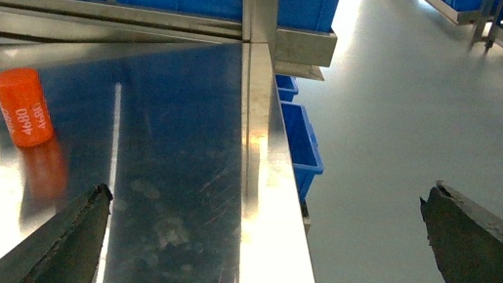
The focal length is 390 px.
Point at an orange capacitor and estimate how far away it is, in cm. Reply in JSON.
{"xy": [18, 85], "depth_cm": 42.6}
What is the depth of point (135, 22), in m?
0.791
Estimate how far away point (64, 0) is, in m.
0.771
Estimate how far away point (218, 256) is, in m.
0.336
